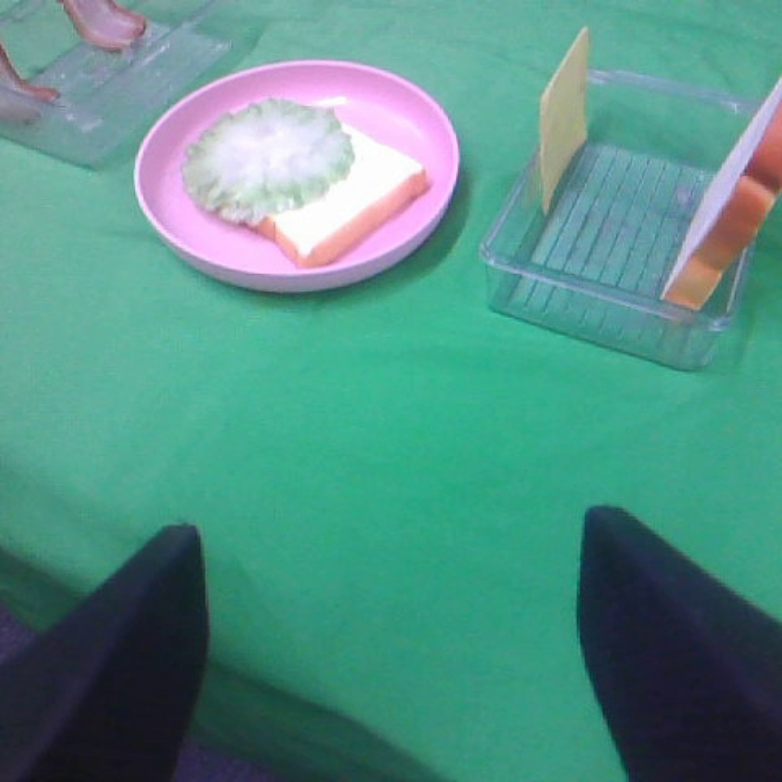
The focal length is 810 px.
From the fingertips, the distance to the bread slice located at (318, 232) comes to 38.2 cm.
